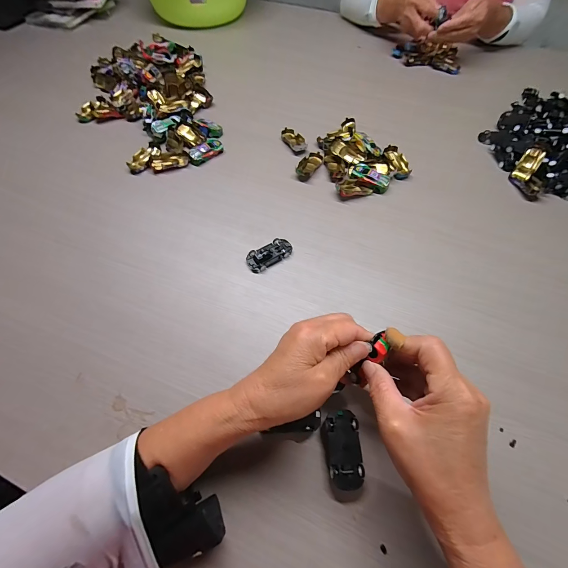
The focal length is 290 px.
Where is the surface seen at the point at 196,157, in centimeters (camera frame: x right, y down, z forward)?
(-15.0, -21.5, 49.5)

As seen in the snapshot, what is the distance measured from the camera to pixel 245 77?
2.212ft

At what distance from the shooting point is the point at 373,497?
0.27 metres

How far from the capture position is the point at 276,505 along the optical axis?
26.7 cm

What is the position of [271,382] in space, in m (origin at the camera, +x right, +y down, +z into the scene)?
(-0.010, 0.076, 0.224)

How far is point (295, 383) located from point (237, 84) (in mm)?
691

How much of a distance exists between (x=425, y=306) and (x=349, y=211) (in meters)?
0.18

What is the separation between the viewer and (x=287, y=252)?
15.84 inches

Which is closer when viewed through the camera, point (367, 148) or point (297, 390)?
point (297, 390)

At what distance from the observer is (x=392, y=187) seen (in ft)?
1.57

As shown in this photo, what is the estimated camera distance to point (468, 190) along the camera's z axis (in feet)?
1.59

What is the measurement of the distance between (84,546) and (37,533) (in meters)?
0.04

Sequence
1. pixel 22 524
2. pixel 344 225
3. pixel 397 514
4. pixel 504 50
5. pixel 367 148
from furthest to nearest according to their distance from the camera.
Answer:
pixel 504 50 → pixel 367 148 → pixel 344 225 → pixel 397 514 → pixel 22 524

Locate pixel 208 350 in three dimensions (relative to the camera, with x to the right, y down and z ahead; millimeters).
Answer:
(-89, 78, 340)

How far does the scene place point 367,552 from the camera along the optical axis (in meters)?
0.25

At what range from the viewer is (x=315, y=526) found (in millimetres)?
258

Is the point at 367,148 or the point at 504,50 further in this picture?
the point at 504,50

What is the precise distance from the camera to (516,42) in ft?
2.40

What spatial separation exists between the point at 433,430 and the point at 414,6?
823 mm

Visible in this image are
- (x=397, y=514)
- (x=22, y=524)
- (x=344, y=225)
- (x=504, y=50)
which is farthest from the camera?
(x=504, y=50)

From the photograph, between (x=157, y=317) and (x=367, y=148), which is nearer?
(x=157, y=317)

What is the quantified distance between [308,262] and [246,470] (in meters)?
0.25

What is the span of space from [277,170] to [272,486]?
450mm
